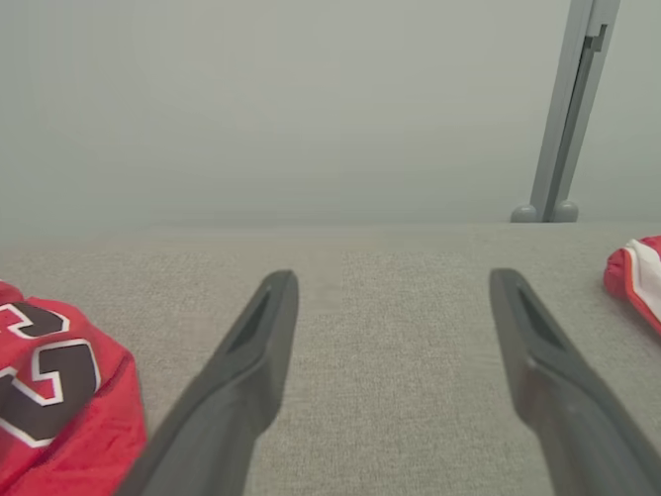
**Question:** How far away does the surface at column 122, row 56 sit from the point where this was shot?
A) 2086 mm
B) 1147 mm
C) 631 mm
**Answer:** C)

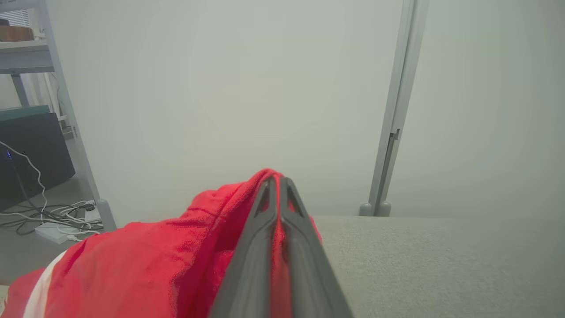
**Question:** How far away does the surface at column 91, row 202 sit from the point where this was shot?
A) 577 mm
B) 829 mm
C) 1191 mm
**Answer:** C)

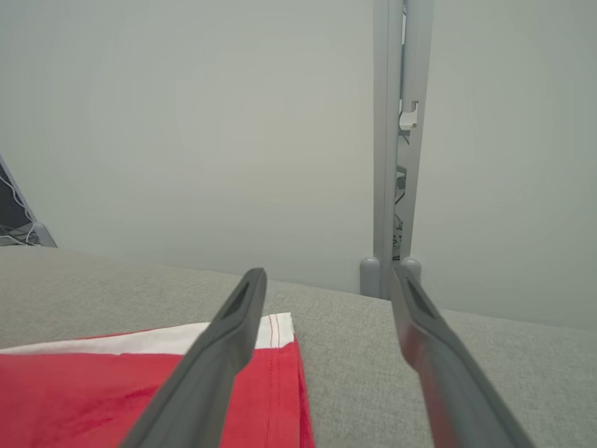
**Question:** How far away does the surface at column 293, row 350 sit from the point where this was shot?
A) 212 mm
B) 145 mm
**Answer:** A)

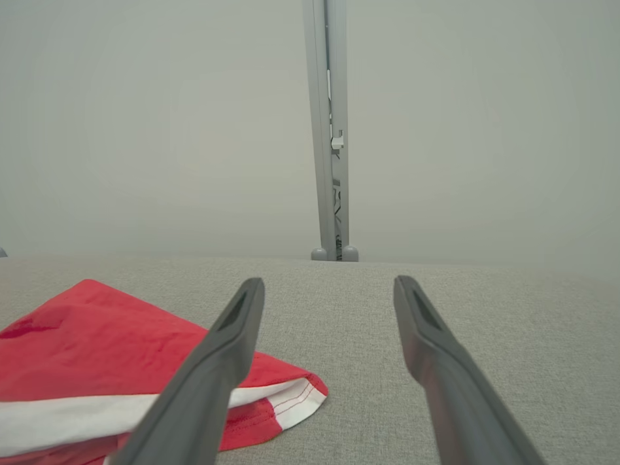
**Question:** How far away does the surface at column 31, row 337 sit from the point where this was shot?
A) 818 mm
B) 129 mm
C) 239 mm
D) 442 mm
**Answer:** C)

